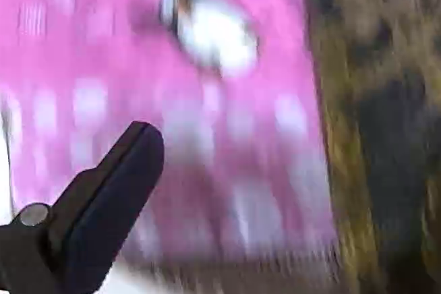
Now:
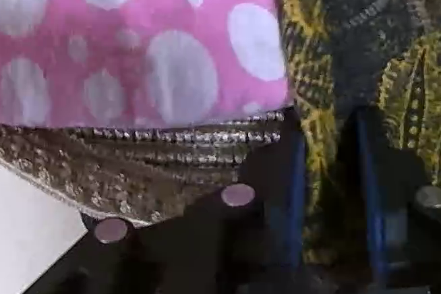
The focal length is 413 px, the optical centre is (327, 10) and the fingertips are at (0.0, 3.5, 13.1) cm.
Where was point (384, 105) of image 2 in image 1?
[429, 219]
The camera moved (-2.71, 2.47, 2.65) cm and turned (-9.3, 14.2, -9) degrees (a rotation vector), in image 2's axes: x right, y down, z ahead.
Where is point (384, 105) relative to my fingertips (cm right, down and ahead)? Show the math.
Same point in image 1: (429, 219)
Lens distortion: large, but it has little effect on this depth
With the camera's turn undone = (429, 219) rotated by (9.3, -14.2, 9) degrees = (296, 142)
Shift in x = 296 - 384 = -88 px
Pixels from centre = 296 - 327 = -31 px
Depth = (focal length · move right - pixels from centre · move ahead) / shift = (413 · (-2.71) - (-31) · 2.65) / (-88) = (-1119.23 - (-82.15)) / (-88) = -1037.08 / (-88) = 11.8 cm
Right of the camera = (x - centre x) · depth / focal length = (384 - 327) · 11.8 / 413 = 1.6 cm
Down from the camera = (y - centre y) · depth / focal length = (105 - 10) · 11.8 / 413 = 2.7 cm
Offset = (right, down, depth) - fingertips = (1.6, 2.7, 11.8) - (0.0, 3.5, 13.1) = (1.6, -0.8, -1.3) cm
Between the fingers? maybe
